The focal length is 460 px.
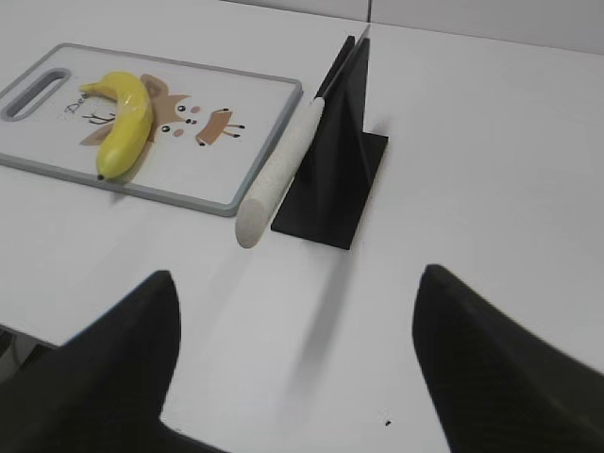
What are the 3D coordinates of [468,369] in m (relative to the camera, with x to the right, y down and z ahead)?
(0.032, 0.031, 0.090)

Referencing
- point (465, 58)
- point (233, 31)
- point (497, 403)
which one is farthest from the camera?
point (233, 31)

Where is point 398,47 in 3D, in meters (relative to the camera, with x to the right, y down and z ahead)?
(0.126, -0.214, 0.617)

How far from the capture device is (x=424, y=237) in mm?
424

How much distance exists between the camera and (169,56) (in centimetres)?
62.5

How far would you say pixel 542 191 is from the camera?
452 millimetres

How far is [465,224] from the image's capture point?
1.416 feet

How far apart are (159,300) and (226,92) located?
492 mm

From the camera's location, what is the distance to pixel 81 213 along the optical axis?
1.510ft

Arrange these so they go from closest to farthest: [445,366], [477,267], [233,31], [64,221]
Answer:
[445,366]
[477,267]
[64,221]
[233,31]

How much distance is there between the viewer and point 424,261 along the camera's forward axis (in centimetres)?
40.8

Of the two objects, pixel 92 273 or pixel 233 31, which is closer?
pixel 92 273

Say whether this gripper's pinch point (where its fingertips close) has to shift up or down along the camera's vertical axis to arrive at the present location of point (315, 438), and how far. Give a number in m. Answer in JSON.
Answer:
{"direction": "down", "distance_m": 0.134}

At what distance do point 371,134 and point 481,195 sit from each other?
5.23 inches

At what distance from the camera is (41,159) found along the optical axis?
0.505m

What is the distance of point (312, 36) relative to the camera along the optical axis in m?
0.641

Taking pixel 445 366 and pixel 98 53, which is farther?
pixel 98 53

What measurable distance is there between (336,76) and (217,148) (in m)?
0.182

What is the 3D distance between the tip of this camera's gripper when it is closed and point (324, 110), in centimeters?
25.6

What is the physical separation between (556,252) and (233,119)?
1.165 feet

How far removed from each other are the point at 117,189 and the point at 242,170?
0.417 ft

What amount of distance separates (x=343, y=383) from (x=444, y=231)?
0.169 m

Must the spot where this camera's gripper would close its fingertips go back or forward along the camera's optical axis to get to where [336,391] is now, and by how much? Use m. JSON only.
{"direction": "forward", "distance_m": 0.222}

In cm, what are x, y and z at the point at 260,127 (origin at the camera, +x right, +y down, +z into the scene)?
(-4.8, -9.2, 52.1)

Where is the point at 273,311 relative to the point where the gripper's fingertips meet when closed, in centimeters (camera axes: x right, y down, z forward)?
(-2.4, 6.0, 26.4)

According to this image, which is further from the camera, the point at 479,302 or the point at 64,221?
the point at 64,221

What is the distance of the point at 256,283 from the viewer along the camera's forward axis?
402mm
